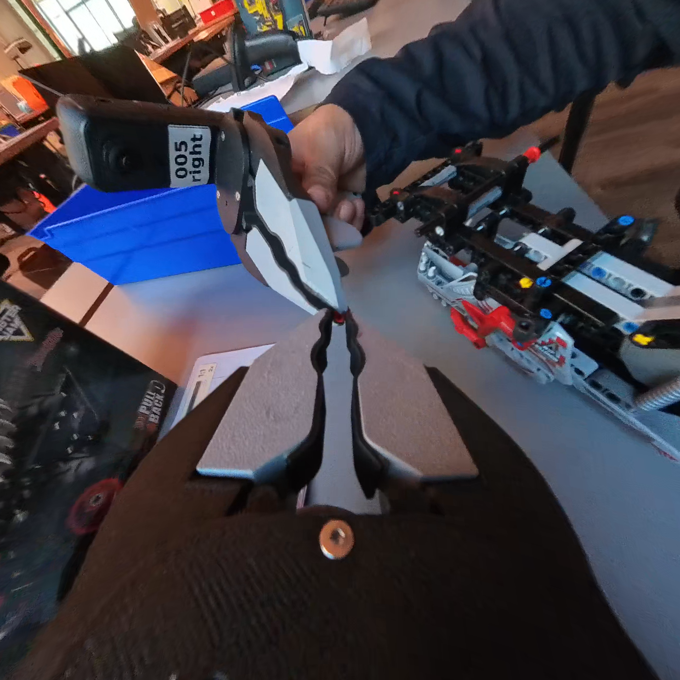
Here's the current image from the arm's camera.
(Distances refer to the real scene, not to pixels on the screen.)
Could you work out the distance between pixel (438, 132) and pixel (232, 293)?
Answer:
It comes to 9.8 inches.
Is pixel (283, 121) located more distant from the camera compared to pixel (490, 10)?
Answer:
yes
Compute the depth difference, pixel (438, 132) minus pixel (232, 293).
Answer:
That's about -3.7 inches.
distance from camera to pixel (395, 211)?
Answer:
About 6.9 inches.
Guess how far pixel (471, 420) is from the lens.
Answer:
Close to 3.0 inches.
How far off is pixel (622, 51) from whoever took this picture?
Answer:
Around 8.3 inches.
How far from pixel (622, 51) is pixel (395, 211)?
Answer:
8.8 inches
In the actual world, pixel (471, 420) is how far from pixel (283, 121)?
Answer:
About 18.0 inches, straight-line.
